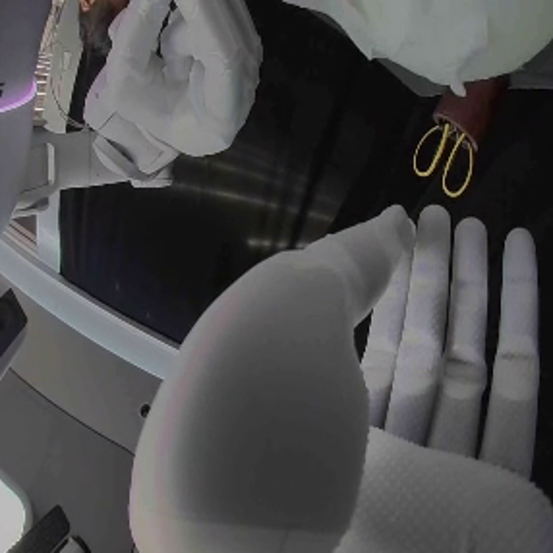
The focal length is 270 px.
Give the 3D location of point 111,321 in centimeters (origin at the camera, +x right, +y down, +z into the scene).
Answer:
(-106.2, 20.8, 151.9)

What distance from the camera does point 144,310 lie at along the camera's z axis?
1506 millimetres

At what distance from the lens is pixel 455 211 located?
35.3cm

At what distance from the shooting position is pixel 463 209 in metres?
0.333

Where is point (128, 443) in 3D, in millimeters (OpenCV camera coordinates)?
(-756, 629, 1104)

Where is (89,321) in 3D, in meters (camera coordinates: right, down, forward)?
(-1.173, 0.199, 1.438)

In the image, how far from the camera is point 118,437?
3.608 feet

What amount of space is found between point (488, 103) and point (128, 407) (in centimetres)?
162.5

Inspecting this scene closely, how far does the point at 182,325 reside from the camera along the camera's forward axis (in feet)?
4.989

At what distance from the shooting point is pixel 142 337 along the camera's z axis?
155.4 cm

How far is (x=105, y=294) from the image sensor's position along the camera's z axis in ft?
4.902

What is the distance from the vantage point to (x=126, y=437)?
44.12 inches

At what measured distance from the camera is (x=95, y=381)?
4.023 ft
